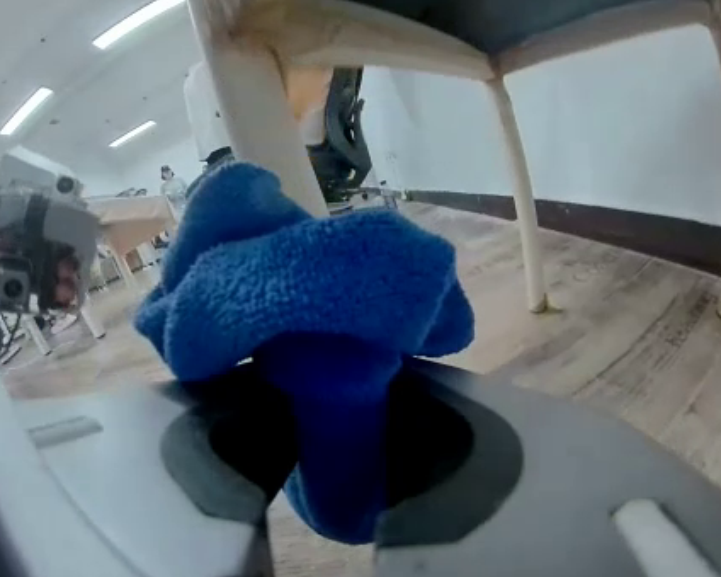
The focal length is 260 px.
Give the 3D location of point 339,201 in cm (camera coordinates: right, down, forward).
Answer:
(-10.8, -44.0, 124.5)

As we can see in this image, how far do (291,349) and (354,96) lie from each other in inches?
47.89

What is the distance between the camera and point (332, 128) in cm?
94.7

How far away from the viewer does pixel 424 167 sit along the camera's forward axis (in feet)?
4.166

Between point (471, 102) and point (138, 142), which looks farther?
point (138, 142)

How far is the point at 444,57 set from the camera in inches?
6.44

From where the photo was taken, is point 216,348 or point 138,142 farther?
point 138,142

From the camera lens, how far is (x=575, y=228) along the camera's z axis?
0.525 metres

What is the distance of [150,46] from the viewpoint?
1995 mm

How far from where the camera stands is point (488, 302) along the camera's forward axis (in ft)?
1.568

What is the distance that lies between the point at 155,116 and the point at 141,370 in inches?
210.98

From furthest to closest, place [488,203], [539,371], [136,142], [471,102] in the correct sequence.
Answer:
[136,142] → [488,203] → [471,102] → [539,371]

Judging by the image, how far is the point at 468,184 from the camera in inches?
37.29

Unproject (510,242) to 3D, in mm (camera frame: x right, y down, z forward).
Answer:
(426, -114, 659)

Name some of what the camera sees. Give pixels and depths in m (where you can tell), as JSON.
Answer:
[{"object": "fluffy blue fabric cloth", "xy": [317, 288]}, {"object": "pale cream wooden chair leg", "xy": [250, 101], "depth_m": 0.077}]

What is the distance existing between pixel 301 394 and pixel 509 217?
3.010ft

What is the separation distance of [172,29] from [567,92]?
473.7 cm

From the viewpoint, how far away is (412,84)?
0.943 meters
